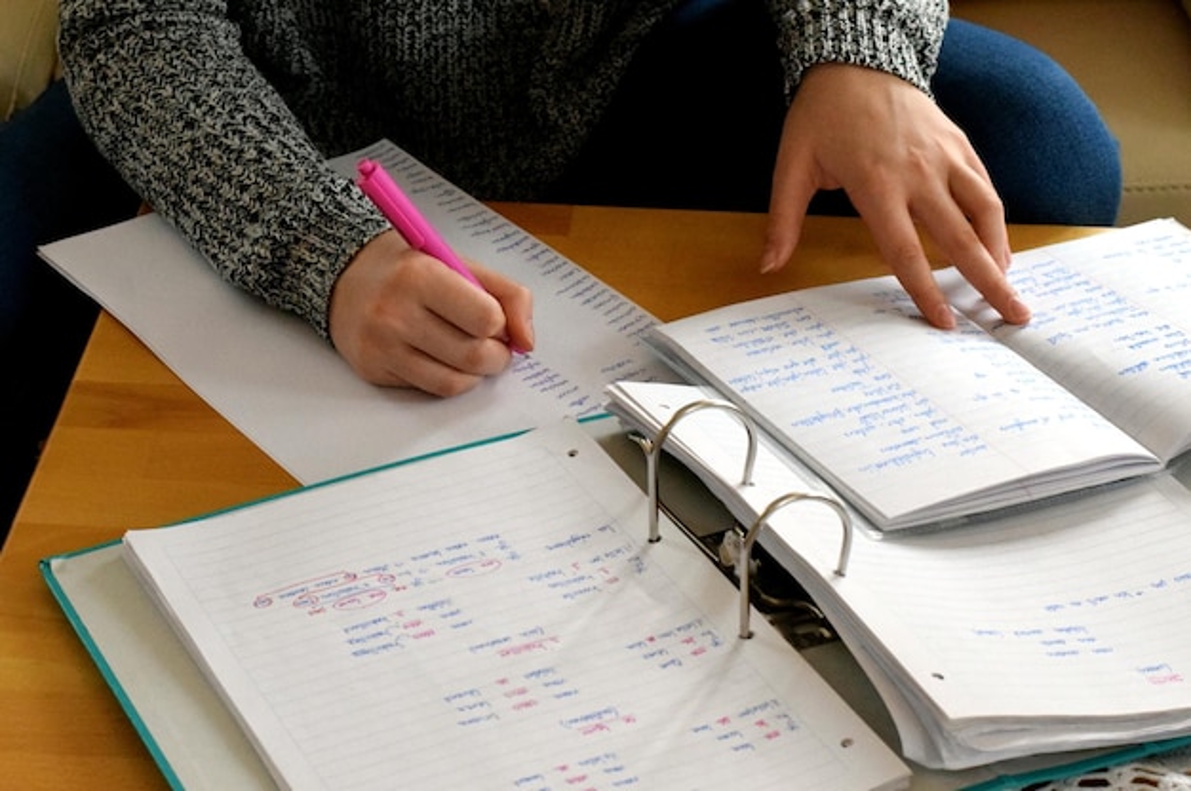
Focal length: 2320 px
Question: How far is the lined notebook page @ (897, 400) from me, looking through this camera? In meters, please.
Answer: 1.006 m from the camera.

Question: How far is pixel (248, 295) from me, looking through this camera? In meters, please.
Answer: 1.136 m from the camera.

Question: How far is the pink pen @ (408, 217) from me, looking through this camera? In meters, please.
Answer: 1.053 m from the camera.

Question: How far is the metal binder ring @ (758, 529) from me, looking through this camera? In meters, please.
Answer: 0.878 m from the camera.

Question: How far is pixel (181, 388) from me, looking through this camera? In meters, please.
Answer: 1.070 m from the camera.

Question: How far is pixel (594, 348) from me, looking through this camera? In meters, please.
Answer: 1.093 m from the camera.

